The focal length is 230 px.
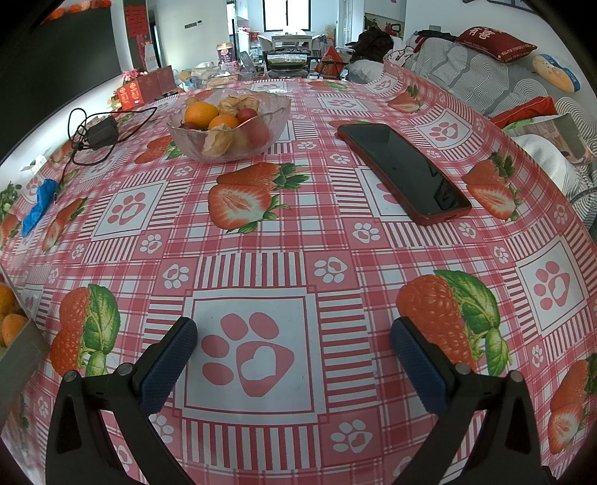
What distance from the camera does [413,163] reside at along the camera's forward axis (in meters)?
0.189

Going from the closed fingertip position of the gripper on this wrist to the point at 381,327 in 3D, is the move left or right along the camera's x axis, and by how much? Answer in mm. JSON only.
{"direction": "right", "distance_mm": 48}

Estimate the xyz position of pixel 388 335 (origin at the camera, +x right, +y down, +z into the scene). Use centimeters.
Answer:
(5.1, 4.3, 10.9)

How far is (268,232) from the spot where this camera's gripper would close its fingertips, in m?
0.055

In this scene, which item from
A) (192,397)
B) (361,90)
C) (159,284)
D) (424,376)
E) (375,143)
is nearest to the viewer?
(424,376)

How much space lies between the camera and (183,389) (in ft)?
0.300

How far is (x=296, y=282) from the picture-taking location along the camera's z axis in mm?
129

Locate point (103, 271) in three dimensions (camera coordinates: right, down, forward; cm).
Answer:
(-14.7, 1.3, 13.2)

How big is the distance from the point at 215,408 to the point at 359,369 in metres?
0.073

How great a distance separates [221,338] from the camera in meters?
0.109

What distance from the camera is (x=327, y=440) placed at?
7.9 centimetres

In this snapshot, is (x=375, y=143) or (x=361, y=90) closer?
(x=375, y=143)

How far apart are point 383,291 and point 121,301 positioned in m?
0.166

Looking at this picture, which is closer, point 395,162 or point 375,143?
point 395,162

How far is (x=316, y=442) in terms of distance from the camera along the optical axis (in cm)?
7.9

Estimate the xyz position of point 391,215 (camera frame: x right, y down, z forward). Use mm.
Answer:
(75, -29, 160)

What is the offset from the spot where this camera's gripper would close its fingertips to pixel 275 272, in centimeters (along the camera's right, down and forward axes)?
(-0.9, -2.4, 0.2)

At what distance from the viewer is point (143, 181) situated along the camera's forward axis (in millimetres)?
197

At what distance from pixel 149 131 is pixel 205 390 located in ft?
1.280

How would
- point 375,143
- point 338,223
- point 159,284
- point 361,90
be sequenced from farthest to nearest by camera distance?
point 361,90, point 375,143, point 338,223, point 159,284

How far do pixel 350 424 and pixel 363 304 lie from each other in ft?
0.213

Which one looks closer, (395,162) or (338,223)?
(338,223)

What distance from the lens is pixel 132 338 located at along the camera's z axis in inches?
4.15

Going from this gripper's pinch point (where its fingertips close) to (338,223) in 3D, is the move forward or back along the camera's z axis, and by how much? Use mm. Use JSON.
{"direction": "forward", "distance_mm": 25}

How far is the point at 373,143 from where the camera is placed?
208 millimetres

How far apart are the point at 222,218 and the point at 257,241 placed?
0.036m

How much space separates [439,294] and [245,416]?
129 millimetres
